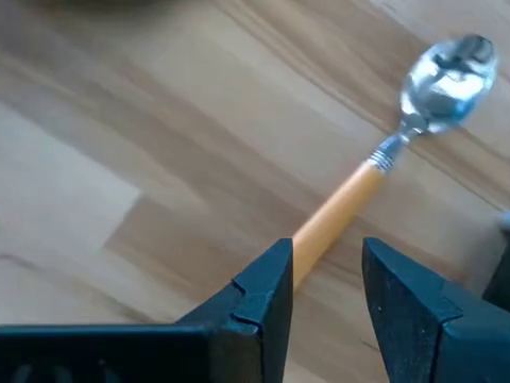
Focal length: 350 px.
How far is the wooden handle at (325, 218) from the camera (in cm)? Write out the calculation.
Real size ≈ 1.7 cm
Edge pixels: (316, 211), (340, 232)
Size in pixels = √((340 - 316)² + (232 - 211)²) = 32 px
Depth = focal length × real size / size in pixels = 350 × 1.7 / 32 = 18.6 cm
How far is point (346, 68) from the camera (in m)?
0.201
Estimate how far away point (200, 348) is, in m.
0.035
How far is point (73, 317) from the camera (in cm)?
16.4
